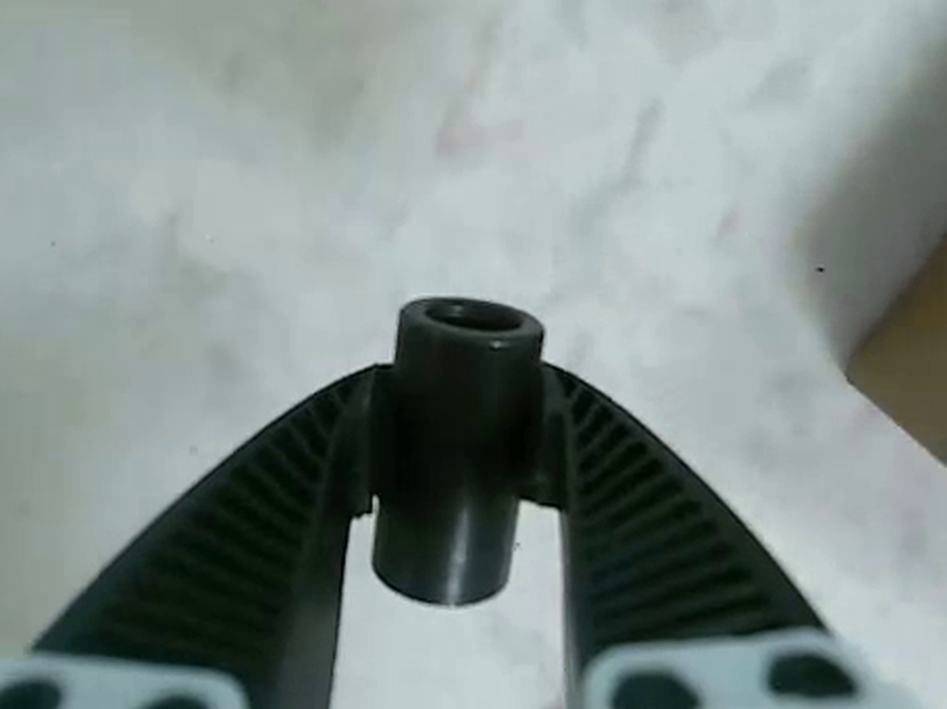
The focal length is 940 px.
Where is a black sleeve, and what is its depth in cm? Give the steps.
Pixel: (461, 470)
Opposite edges: (445, 606), (467, 299)
Size in the image = sqrt((467 - 445)^2 + (606 - 299)^2) = 308 px
Physical size ≈ 4.3 cm
Depth = focal length * physical size / size in the image = 940 * 4.3 / 308 = 13.1 cm
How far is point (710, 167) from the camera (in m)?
0.183
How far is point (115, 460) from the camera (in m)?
0.187
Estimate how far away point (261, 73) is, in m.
0.175
